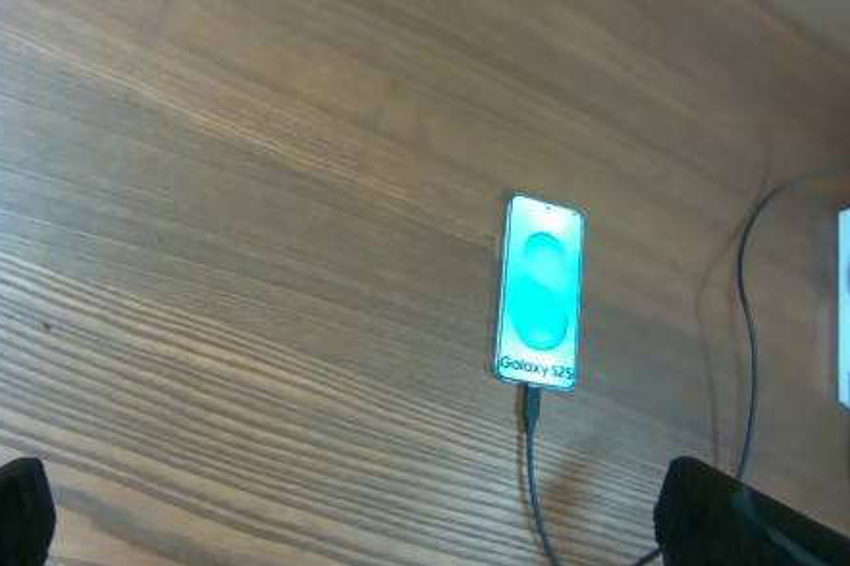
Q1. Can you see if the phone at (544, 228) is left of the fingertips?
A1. Nope.

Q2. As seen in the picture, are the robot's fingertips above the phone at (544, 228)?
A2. Nope.

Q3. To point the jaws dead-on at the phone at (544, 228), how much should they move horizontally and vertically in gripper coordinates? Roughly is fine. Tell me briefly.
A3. Move 15 centimeters to the right and 11 centimeters down.

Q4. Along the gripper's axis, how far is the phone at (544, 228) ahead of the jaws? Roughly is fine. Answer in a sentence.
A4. The axial distance from the jaws to the phone at (544, 228) is 39 centimeters.

